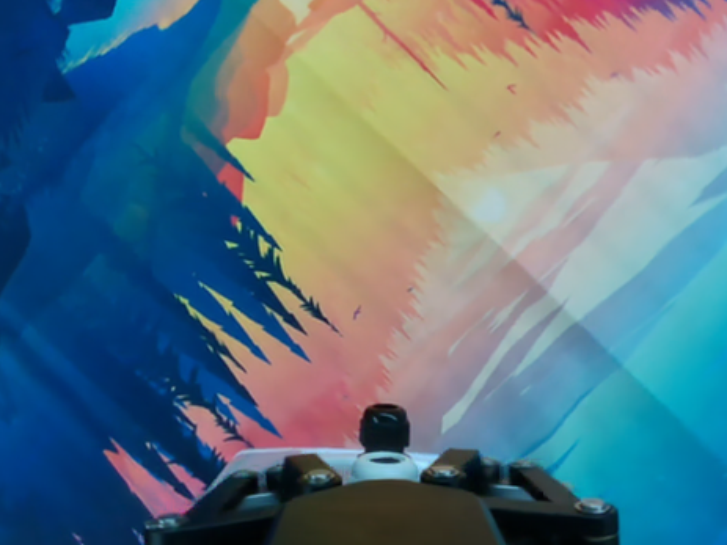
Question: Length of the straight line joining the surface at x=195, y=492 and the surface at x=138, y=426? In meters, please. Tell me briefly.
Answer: roughly 0.059 meters

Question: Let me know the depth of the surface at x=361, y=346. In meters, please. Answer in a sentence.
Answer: The camera is 0.481 meters from the surface at x=361, y=346.

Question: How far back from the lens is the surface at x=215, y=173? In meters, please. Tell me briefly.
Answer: Looks like 0.482 meters.

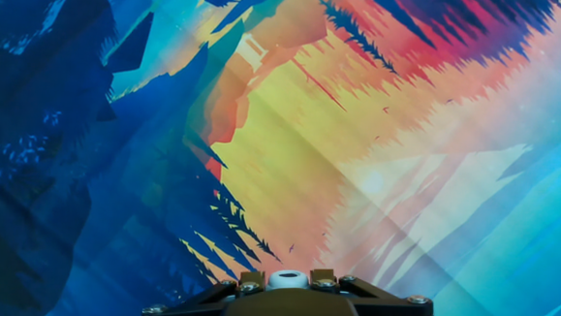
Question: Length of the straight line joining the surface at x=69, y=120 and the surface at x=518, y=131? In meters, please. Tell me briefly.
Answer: roughly 0.487 meters

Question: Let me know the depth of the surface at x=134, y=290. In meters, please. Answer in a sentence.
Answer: The camera is 0.485 meters from the surface at x=134, y=290.

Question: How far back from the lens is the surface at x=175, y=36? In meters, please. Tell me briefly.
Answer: Looks like 0.476 meters.

